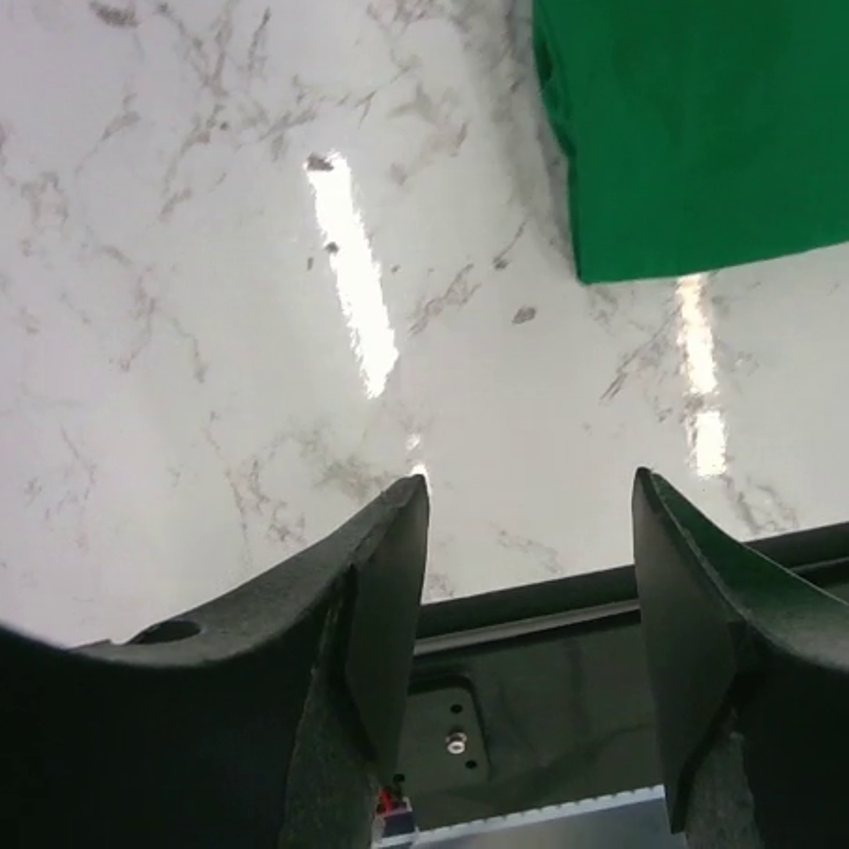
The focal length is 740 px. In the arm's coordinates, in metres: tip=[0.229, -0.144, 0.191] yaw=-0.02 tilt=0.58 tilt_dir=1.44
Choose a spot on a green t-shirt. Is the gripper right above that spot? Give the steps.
Green t-shirt: pixel (756, 104)
Spot straight below the gripper: (501, 318)
Gap right in the picture ≈ 0.104 m
Gap up in the picture ≈ 0.088 m
Picture right, in the arm's axes = (cos(yaw), sin(yaw)) = (cos(-0.02), sin(-0.02)) = (1.000, -0.020)
Picture up, in the arm's axes = (-sin(yaw), cos(yaw)) = (0.020, 1.000)
Move = gap right · picture right + gap up · picture up = 0.104 · (1.000, -0.020) + 0.088 · (0.020, 1.000) = (0.106, 0.086) m
Target = tip + move = (0.229, -0.144) + (0.106, 0.086) = (0.335, -0.058) m
Length of the move = √(0.106² + 0.086²) = 0.136 m
Lined up (within 0.02 m)? 0.136 ≥ 0.02, so no
